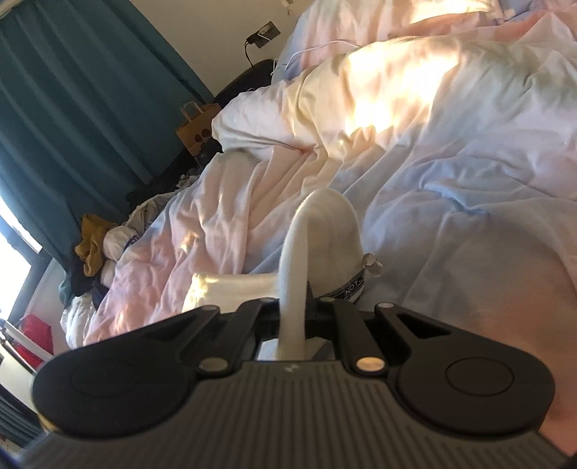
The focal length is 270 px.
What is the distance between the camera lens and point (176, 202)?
46.8 cm

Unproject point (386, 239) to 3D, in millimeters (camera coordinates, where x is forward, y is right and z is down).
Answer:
(200, 71, 10)

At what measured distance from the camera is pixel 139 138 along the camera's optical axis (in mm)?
1467

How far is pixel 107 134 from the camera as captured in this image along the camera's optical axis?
130.8cm

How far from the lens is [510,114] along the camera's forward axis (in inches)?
6.36

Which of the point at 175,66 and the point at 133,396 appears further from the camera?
the point at 175,66

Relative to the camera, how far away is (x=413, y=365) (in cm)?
5.7

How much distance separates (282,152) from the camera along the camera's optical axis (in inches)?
15.85

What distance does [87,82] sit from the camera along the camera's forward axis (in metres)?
1.16

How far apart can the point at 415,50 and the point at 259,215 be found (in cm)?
26.0

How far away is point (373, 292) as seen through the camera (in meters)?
0.18

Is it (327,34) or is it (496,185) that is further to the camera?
(327,34)

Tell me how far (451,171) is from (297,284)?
0.612ft

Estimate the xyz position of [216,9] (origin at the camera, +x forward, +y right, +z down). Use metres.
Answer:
(1.189, -0.464, -1.307)

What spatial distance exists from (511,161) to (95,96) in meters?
1.95

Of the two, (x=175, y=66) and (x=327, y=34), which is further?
(x=175, y=66)

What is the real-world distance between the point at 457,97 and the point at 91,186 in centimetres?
169.9
